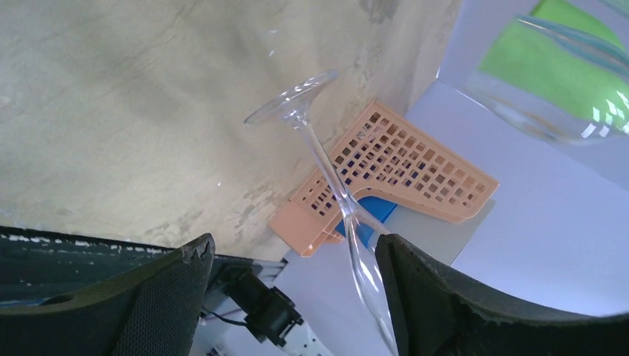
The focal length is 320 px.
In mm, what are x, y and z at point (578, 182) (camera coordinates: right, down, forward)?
(712, 5, 863)

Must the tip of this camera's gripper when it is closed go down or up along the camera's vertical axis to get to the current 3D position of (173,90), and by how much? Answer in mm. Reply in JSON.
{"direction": "up", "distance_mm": 95}

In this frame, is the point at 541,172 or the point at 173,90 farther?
the point at 541,172

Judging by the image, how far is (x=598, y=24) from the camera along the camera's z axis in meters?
0.247

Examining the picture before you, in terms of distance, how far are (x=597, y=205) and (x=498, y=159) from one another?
0.879 ft

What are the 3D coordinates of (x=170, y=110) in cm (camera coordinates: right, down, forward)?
(-11.9, -5.7, 25.3)

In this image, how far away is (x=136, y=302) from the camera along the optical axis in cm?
8.1

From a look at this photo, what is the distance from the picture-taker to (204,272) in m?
0.128

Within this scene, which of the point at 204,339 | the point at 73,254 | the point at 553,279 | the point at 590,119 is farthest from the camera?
the point at 553,279

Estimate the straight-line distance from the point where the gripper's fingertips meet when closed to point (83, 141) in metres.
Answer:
0.173

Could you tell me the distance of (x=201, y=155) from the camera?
12.64 inches

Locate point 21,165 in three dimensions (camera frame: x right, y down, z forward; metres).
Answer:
(-0.182, -0.009, 0.192)

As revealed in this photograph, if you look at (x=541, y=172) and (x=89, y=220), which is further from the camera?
(x=541, y=172)

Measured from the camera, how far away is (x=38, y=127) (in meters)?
0.186

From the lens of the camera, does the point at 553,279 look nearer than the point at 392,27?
No

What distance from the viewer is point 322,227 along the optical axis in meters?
0.582

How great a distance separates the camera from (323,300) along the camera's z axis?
87.7 cm

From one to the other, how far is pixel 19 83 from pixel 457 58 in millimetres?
945

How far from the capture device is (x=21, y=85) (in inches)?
6.59

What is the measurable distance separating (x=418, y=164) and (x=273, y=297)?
361 mm

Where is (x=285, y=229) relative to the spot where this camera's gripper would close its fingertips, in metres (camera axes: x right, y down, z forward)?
(-0.054, 0.065, 0.446)

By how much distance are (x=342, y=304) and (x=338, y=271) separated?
0.289 feet

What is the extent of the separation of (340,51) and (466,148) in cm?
67.8

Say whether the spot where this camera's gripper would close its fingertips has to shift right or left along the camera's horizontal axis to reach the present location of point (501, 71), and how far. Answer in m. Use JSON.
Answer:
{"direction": "right", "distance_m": 0.132}

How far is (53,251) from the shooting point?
248mm

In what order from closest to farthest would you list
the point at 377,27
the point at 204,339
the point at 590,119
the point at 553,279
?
the point at 590,119 < the point at 377,27 < the point at 204,339 < the point at 553,279

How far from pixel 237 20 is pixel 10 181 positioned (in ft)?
0.612
